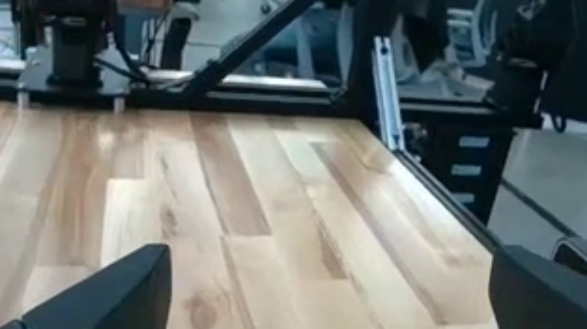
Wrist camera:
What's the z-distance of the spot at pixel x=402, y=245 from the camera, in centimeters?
51.1
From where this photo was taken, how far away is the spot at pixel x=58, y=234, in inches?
17.8
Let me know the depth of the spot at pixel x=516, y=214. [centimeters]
269.8
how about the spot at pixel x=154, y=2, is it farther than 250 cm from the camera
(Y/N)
N
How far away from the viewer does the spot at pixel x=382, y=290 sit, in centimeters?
44.2
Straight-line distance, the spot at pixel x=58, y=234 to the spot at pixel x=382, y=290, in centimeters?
24.5
